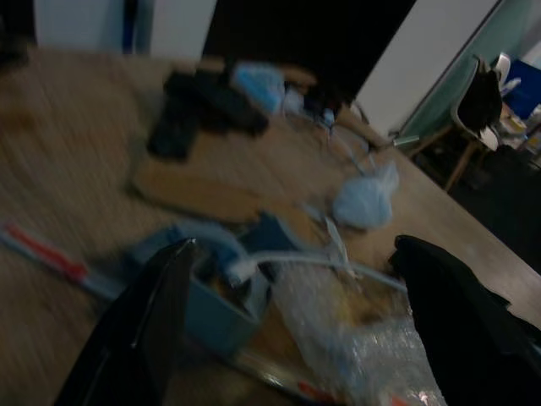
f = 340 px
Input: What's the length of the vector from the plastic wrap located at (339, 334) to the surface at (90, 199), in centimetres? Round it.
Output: about 17 centimetres
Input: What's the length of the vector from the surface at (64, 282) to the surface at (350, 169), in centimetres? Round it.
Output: about 31 centimetres
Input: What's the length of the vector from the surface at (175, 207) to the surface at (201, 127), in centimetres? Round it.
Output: about 11 centimetres
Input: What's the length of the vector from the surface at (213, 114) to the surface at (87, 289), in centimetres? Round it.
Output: about 20 centimetres
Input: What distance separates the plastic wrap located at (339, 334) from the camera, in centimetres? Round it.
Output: about 17 centimetres
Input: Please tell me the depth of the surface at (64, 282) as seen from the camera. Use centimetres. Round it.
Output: about 18 centimetres
